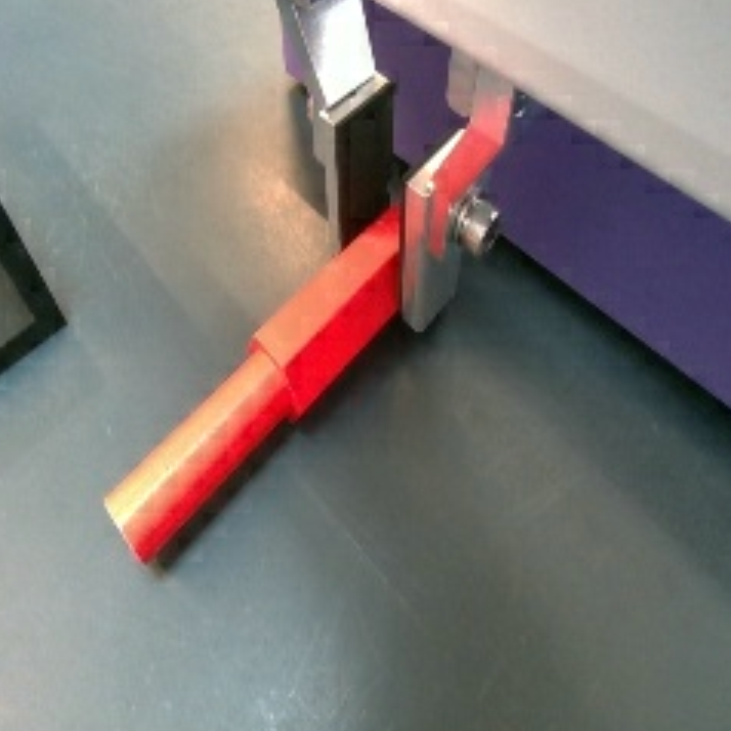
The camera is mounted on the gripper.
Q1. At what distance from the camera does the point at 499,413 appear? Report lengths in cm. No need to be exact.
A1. 14

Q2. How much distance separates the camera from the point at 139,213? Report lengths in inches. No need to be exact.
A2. 7

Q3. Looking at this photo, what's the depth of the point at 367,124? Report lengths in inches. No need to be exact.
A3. 5

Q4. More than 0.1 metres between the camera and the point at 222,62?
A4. Yes.

